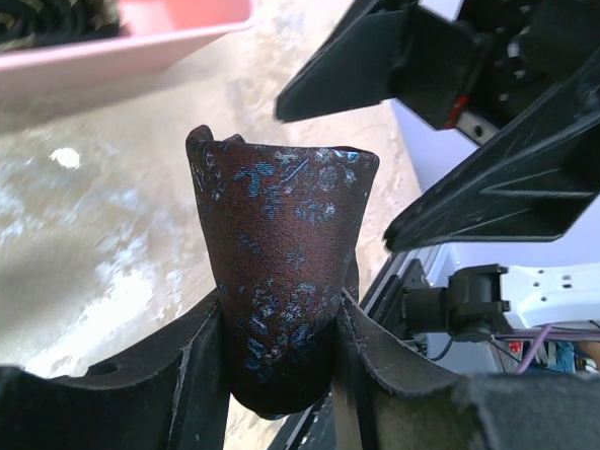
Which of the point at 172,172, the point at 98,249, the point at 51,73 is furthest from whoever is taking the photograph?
the point at 172,172

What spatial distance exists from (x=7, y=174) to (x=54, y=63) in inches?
3.10

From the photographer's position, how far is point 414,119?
73.0 cm

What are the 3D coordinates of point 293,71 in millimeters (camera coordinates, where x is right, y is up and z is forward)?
(-8, 181, 466)

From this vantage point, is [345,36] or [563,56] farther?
[345,36]

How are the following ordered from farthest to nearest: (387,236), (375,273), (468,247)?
1. (468,247)
2. (375,273)
3. (387,236)

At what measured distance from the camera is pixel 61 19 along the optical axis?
20.3cm

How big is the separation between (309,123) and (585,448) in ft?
1.53

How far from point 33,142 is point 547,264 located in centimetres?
79.9

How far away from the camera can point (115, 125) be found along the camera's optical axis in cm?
27.9

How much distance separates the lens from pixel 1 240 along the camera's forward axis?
0.22m

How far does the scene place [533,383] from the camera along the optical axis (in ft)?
0.11

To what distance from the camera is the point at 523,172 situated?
0.14 m

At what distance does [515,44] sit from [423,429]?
188 millimetres

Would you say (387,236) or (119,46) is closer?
(387,236)

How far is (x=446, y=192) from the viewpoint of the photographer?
13.1 centimetres

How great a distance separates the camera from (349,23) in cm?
18.2

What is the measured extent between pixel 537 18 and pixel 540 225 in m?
0.08

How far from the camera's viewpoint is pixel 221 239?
102mm

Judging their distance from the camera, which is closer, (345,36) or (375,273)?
(345,36)

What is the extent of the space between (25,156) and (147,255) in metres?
0.10

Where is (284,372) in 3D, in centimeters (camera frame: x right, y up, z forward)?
(-0.4, -4.0, 10.7)

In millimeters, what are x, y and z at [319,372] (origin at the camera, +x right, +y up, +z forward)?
(6, -42, 112)
